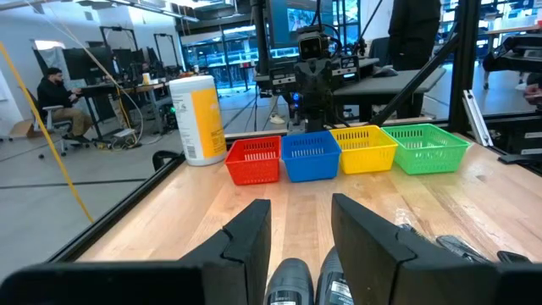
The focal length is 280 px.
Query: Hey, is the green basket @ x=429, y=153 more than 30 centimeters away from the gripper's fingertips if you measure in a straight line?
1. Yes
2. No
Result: 1
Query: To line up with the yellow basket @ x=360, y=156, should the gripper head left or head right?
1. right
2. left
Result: 1
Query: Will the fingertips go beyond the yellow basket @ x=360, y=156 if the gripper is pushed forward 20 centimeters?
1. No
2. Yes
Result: 1
